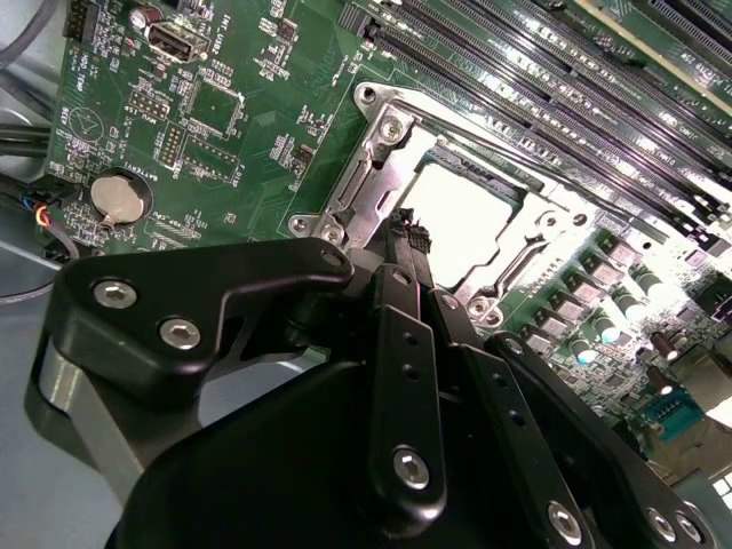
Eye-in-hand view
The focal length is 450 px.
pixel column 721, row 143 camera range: 156 mm
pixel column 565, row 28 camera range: 139 mm
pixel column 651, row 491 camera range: 84 mm
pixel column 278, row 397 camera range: 76 mm
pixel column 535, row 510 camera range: 65 mm
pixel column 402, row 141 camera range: 156 mm
